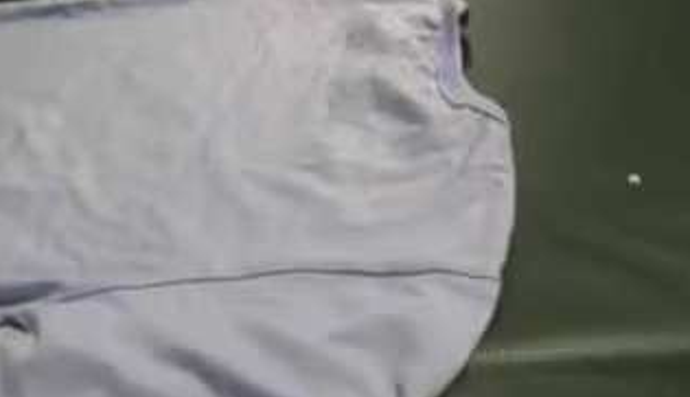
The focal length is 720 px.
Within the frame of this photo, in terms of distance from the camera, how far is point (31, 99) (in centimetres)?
47.0

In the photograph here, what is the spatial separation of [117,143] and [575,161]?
0.249 metres

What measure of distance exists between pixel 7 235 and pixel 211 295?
120mm

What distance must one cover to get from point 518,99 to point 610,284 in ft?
0.512

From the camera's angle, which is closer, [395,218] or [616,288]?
[616,288]

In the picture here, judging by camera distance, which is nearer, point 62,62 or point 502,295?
point 502,295

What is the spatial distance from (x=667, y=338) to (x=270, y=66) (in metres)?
0.302

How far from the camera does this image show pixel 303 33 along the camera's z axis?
51.0 centimetres

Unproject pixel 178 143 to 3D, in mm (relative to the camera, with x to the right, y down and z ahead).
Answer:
(-94, -30, 408)

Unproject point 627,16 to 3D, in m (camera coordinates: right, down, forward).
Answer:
(0.185, -0.118, 0.488)

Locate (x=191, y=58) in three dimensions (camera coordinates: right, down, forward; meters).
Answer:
(-0.104, -0.093, 0.496)

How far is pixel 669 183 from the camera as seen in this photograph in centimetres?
33.7

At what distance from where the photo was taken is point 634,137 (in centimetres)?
37.2

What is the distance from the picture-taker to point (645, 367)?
0.818ft

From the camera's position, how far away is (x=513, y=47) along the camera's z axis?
0.468 m

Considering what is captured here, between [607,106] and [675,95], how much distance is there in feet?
0.128

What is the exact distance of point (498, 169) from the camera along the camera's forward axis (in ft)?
1.148

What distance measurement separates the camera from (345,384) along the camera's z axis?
246 millimetres

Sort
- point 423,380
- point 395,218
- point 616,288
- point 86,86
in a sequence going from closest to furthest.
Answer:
1. point 423,380
2. point 616,288
3. point 395,218
4. point 86,86

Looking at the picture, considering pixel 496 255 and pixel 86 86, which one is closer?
pixel 496 255

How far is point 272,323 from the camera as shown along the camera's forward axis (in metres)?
0.277

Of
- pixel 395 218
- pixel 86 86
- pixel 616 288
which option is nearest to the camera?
pixel 616 288

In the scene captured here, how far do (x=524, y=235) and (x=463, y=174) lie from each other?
0.049 metres
